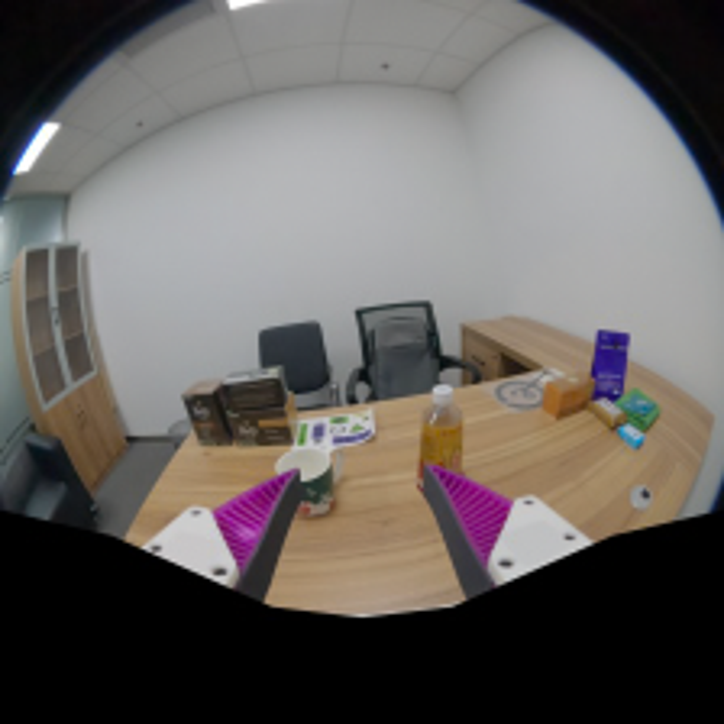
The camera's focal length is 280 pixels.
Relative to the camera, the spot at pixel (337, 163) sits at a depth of 143 cm.
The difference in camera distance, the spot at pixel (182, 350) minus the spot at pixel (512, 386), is 93 cm.
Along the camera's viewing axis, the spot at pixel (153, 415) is 180 cm out.
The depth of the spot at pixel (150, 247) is 141 cm.
